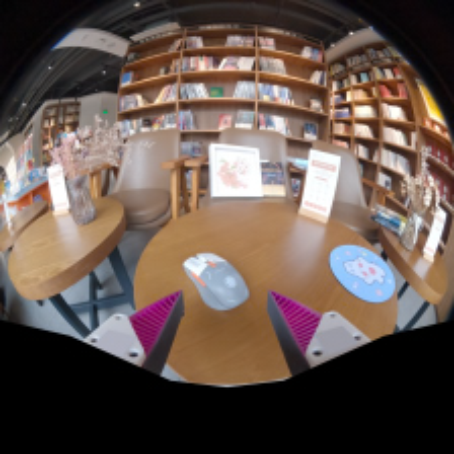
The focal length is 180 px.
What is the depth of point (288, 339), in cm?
8.7
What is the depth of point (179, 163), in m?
0.790
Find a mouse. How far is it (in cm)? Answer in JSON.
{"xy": [219, 286], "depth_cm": 23.9}
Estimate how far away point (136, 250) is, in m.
1.211
